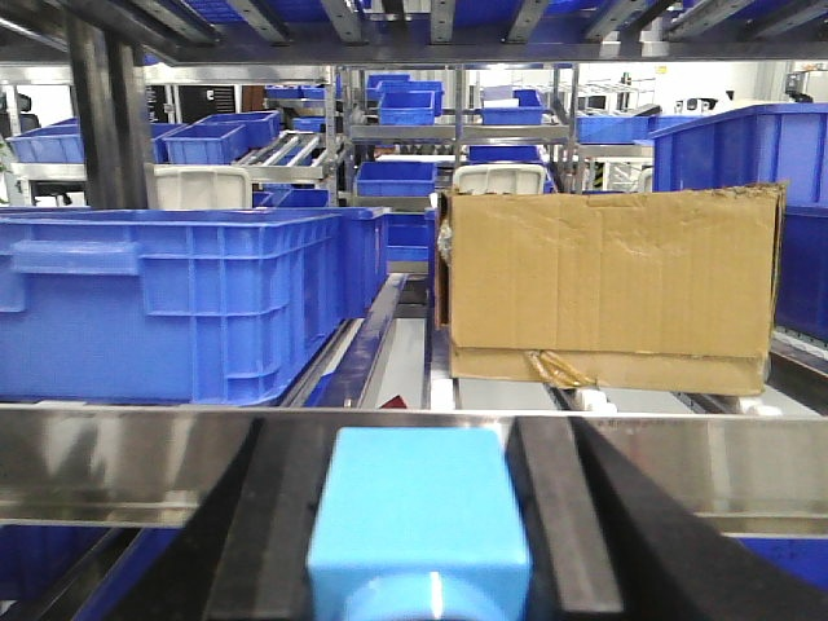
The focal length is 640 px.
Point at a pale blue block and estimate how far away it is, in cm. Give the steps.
Pixel: (422, 518)
Endpoints: (315, 523), (523, 523)
Span in the image = 523 - 315 = 208 px
True span ≈ 2.8 cm
Depth = focal length × true span / span in the image = 640 × 2.8 / 208 = 8.6 cm
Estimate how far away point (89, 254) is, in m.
0.540
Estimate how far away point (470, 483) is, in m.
0.094
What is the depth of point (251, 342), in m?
0.556
